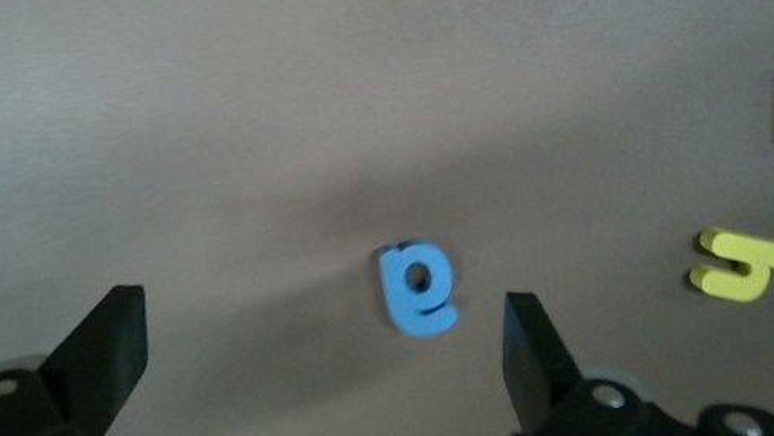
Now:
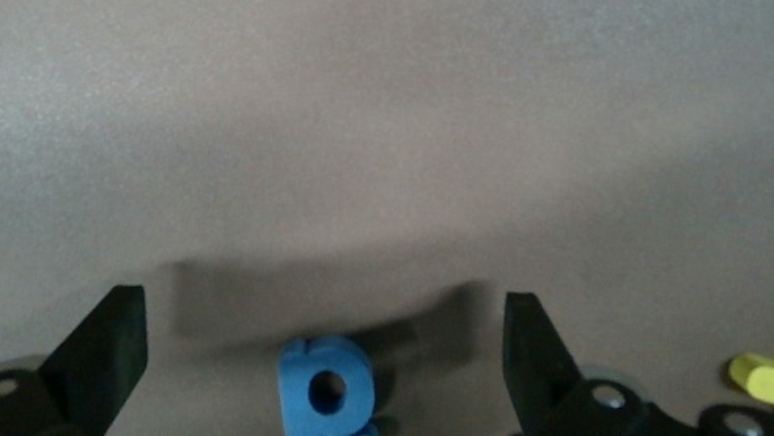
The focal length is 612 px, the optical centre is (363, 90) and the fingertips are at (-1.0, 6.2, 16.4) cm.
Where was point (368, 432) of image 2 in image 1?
[449, 303]
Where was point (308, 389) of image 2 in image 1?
[404, 277]
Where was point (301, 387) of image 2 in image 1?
[398, 276]
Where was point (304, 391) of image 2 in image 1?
[401, 278]
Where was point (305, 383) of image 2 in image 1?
[401, 273]
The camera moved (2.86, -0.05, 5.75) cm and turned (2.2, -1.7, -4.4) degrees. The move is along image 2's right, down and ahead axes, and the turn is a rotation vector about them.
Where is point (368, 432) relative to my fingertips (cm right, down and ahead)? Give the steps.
In image 1: (449, 303)
Lens distortion: small
With the camera's turn undone = (449, 303) rotated by (-2.2, 1.7, 4.4) degrees = (451, 338)
Shift in y = 338 - 432 = -94 px
Pixels from centre = 338 - 90 = 248 px
Depth = (focal length * move down - pixels from centre * move ahead) / shift = (612 * (-0.05) - 248 * 5.75) / (-94) = (-30.6 - 1426) / (-94) = -1456.6 / (-94) = 15.5 cm
Right of the camera = (x - centre x) * depth / focal length = (368 - 363) * 15.5 / 612 = 0.1 cm
Down from the camera = (y - centre y) * depth / focal length = (432 - 90) * 15.5 / 612 = 8.7 cm
From the fingertips = (right, down, depth) - fingertips = (0.1, 8.7, 15.5) - (-1.0, 6.2, 16.4) = (1.1, 2.5, -0.9) cm
Would the fingertips close on that exact spot? no
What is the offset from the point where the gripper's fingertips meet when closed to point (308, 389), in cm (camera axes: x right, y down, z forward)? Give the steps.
In image 1: (404, 277)
Lens distortion: small
With the camera's turn undone = (404, 277) rotated by (-2.2, 1.7, 4.4) degrees = (407, 307)
Shift in x = 407 - 308 = 99 px
Pixels from centre = 407 - 363 = 44 px
Depth = (focal length * move right - pixels from centre * move ahead) / shift = (612 * 2.86 - 44 * 5.75) / 99 = (1750.32 - 253) / 99 = 1497.32 / 99 = 15.1 cm
Right of the camera = (x - centre x) * depth / focal length = (308 - 363) * 15.1 / 612 = -1.4 cm
Down from the camera = (y - centre y) * depth / focal length = (389 - 90) * 15.1 / 612 = 7.4 cm
From the fingertips = (right, down, depth) - fingertips = (-1.4, 7.4, 15.1) - (-1.0, 6.2, 16.4) = (-0.4, 1.2, -1.3) cm
Would the fingertips close on that exact spot? maybe
